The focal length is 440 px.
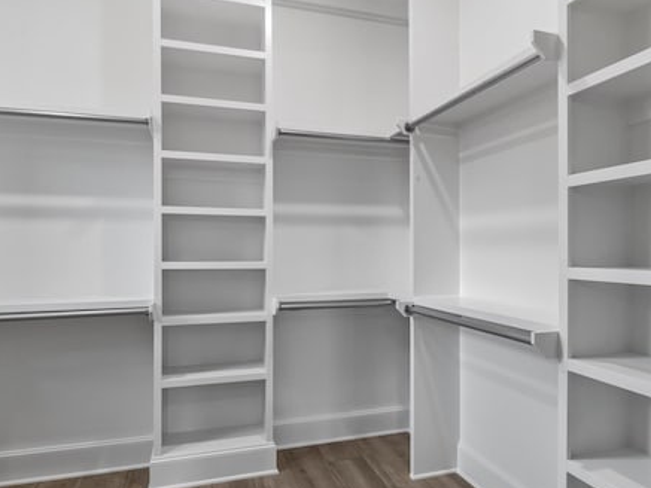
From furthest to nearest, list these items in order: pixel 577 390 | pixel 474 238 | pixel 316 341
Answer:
pixel 316 341
pixel 474 238
pixel 577 390

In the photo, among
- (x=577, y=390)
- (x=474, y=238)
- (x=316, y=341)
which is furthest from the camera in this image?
(x=316, y=341)

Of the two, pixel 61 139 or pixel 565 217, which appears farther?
pixel 61 139

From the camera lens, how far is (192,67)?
2.28m

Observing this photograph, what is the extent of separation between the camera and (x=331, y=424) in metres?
2.45

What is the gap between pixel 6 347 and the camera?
6.88ft

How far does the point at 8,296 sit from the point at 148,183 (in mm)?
804

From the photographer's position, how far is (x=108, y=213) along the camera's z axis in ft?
7.20

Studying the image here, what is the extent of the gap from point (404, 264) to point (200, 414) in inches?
54.1

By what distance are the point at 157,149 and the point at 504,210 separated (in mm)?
1533

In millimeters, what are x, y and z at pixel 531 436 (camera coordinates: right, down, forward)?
(798, 746, 1665)

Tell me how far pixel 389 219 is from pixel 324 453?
4.35ft

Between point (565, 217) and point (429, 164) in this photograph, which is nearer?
point (565, 217)

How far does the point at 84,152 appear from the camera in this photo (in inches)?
85.4

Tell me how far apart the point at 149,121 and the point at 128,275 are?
75cm

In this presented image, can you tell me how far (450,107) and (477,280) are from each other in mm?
768

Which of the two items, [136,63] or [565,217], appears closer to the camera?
[565,217]

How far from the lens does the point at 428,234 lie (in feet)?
6.72

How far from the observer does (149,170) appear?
2237 mm

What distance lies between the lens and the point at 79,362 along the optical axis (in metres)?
2.17

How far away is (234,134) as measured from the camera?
2.35 meters

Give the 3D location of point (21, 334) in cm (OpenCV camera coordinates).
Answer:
(-141, 42, 211)

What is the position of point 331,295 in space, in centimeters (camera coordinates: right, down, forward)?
(3, 26, 223)
